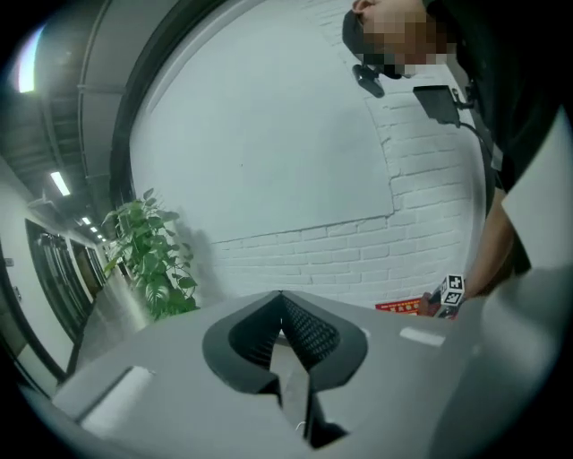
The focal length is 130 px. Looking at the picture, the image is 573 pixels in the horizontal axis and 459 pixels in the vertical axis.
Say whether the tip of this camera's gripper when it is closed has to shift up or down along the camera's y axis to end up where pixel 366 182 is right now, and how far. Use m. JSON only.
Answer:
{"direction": "up", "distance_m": 0.221}

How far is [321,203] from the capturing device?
0.522 m

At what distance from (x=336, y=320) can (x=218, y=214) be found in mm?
832

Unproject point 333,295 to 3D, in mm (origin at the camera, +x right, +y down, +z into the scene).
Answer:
(249, 346, 637)

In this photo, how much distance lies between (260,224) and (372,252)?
532 mm

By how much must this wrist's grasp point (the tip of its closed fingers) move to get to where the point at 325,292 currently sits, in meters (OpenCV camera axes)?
(0.200, 0.280, 0.540)

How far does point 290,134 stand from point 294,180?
192 mm

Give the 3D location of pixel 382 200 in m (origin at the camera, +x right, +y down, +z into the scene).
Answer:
(0.357, -0.104, 0.429)

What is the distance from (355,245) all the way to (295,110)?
60.1 centimetres

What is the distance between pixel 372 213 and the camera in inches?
18.04

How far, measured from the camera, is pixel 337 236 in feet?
1.784

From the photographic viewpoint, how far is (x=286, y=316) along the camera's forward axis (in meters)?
0.095

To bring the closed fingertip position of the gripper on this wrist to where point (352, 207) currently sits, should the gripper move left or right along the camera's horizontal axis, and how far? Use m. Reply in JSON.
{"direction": "right", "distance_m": 0.247}

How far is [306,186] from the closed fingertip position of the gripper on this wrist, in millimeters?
476

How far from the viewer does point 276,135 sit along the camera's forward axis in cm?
49.9

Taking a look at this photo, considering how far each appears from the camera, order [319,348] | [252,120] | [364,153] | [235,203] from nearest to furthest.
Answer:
[319,348] < [364,153] < [252,120] < [235,203]

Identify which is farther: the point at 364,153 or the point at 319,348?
the point at 364,153

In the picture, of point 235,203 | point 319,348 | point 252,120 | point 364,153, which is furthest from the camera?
point 235,203

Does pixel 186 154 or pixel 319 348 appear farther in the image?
pixel 186 154

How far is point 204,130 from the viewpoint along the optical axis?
2.049 feet

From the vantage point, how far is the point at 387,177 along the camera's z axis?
1.306 feet

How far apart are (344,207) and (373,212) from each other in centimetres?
11.4

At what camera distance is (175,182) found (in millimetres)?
867

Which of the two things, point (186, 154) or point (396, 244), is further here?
point (186, 154)

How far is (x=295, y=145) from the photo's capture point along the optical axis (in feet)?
1.592

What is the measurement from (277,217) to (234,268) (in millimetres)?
515

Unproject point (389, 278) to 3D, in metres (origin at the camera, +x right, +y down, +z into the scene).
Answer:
(0.466, 0.224, 0.501)
